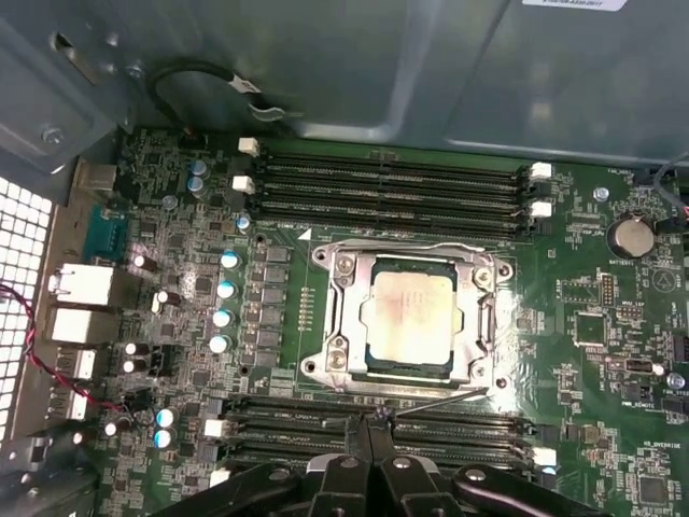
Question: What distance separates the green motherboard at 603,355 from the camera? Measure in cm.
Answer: It's about 21.5 centimetres away.

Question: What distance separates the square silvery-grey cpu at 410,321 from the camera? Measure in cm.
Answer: It's about 20.8 centimetres away.

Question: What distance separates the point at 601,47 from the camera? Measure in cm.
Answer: It's about 14.8 centimetres away.

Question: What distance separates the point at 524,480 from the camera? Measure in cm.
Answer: It's about 10.1 centimetres away.

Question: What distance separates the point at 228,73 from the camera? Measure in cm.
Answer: It's about 18.4 centimetres away.

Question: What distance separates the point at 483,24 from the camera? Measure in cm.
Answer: It's about 14.2 centimetres away.

